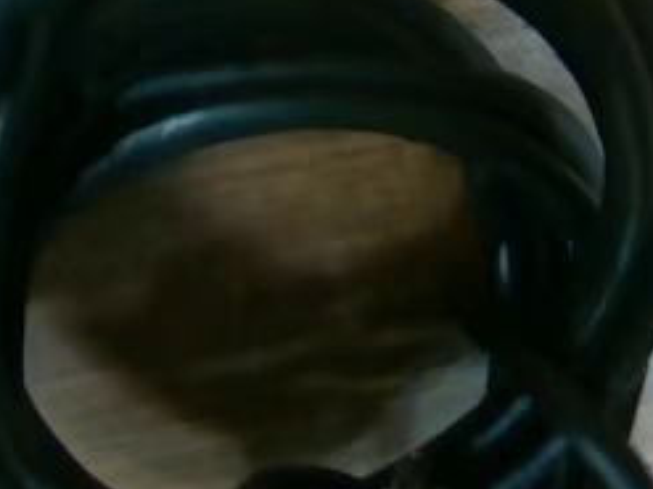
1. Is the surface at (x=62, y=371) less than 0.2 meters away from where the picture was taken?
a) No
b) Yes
b)
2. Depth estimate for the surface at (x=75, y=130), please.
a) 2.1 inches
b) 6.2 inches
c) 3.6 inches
c)
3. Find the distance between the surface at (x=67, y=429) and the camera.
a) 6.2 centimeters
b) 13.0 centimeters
b)
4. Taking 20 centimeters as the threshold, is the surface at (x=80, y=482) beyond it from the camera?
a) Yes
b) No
b)
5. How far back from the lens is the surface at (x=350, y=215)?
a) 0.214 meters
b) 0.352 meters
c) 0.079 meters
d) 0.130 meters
d)
